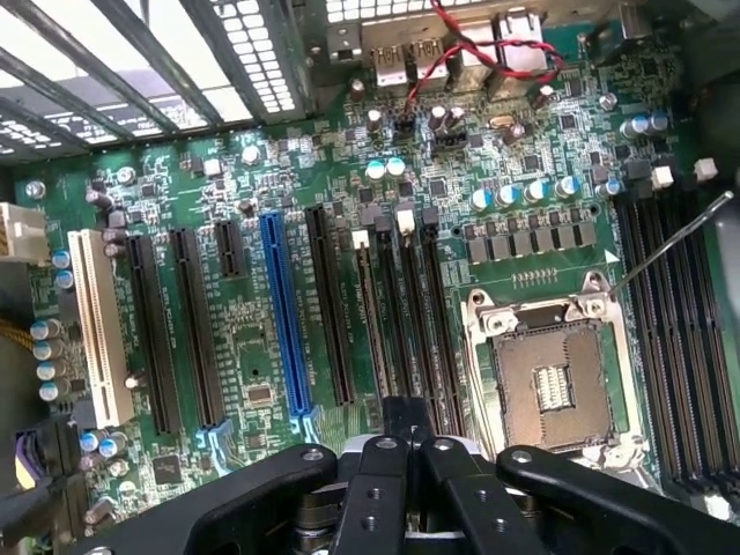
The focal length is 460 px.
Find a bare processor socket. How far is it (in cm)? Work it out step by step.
Position in the image: (554, 383)
Edge pixels: (470, 388), (631, 365)
Size in pixels = √((631 − 470)² + (388 − 365)²) = 163 px
Actual size ≈ 7.7 cm
Depth = focal length × actual size ÷ size in pixels = 460 × 7.7 ÷ 163 = 21.7 cm
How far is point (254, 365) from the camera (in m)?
0.209
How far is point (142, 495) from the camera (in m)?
0.205
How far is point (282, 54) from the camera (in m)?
0.152
